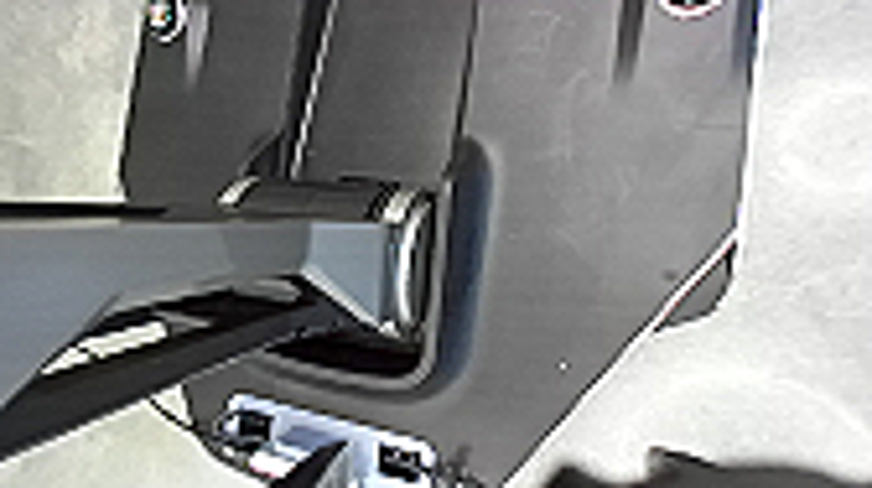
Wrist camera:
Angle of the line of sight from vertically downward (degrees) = 18
